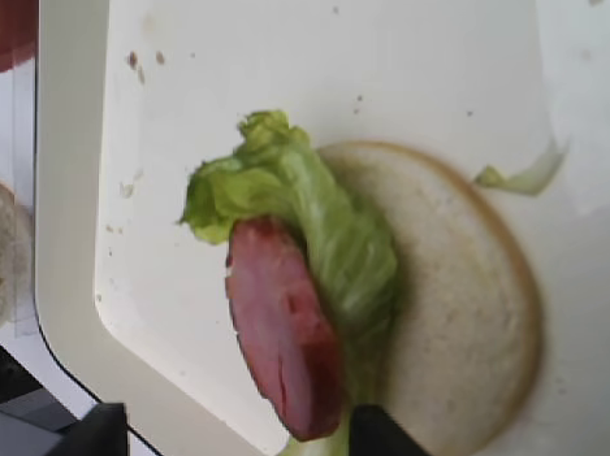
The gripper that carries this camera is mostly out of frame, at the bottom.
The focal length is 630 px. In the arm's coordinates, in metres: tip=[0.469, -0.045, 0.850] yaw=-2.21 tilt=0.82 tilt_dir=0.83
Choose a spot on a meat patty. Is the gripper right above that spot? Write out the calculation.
Meat patty: at (290, 344)
Spot straight below the gripper: (417, 360)
Error right in the picture ≈ -0.015 m
Error up in the picture ≈ 0.009 m
Picture right, in the arm's axes = (cos(yaw), sin(yaw)) = (cos(-2.21), sin(-2.21)) = (-0.597, -0.803)
Picture up, in the arm's axes = (-sin(yaw), cos(yaw)) = (0.803, -0.597)
Move = error right * picture right + error up * picture up = -0.015 * (-0.597, -0.803) + 0.009 * (0.803, -0.597) = (0.016, 0.007) m
New position = tip + move = (0.469, -0.045) + (0.016, 0.007) = (0.485, -0.038) m
Length of the move = sqrt(0.016^2 + 0.007^2) = 0.017 m
Lined up (within 0.02 m)? 0.017 < 0.02, so yes
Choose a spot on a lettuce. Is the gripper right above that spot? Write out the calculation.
Lettuce: at (276, 176)
Spot straight below the gripper: (417, 360)
Error right in the picture ≈ -0.028 m
Error up in the picture ≈ 0.046 m
Picture right, in the arm's axes = (cos(yaw), sin(yaw)) = (cos(-2.21), sin(-2.21)) = (-0.597, -0.803)
Picture up, in the arm's axes = (-sin(yaw), cos(yaw)) = (0.803, -0.597)
Move = error right * picture right + error up * picture up = -0.028 * (-0.597, -0.803) + 0.046 * (0.803, -0.597) = (0.054, -0.005) m
New position = tip + move = (0.469, -0.045) + (0.054, -0.005) = (0.523, -0.050) m
Length of the move = sqrt(0.054^2 + (-0.005)^2) = 0.054 m
Lined up (within 0.02 m)? 0.054 >= 0.02, so no
